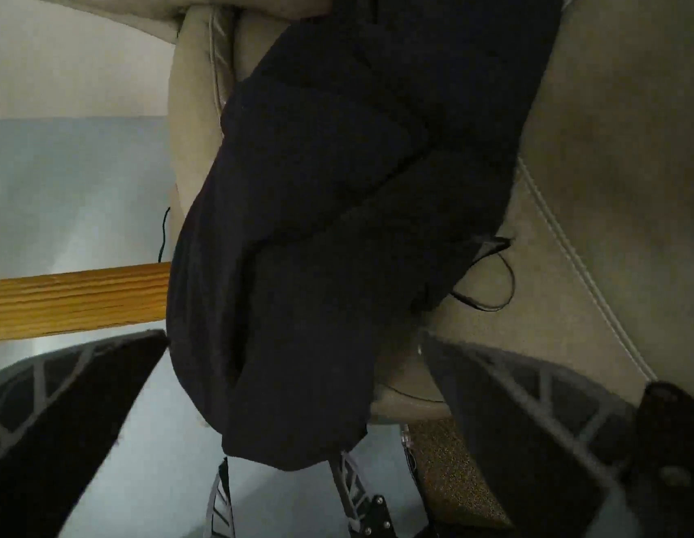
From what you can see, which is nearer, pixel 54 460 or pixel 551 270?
pixel 54 460

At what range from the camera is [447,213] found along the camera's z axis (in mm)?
236

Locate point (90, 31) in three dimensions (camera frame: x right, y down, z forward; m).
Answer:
(-0.740, -0.695, 0.952)

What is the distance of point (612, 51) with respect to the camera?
179 millimetres

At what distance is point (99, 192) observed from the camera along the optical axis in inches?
45.54

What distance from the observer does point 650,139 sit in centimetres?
17.2

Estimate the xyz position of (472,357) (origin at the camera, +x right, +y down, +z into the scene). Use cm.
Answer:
(2.8, 2.0, 9.2)

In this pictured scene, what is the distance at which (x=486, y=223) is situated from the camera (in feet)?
0.817

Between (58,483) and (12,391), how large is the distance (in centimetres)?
2.1

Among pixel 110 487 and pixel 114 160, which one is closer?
pixel 110 487

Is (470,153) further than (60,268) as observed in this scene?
No

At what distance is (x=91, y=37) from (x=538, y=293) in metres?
1.331

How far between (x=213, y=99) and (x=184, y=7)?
195 mm

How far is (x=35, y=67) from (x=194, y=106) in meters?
1.098

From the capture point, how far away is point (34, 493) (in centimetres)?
6.1

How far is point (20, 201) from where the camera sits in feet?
3.379

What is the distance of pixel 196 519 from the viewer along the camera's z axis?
0.941 m
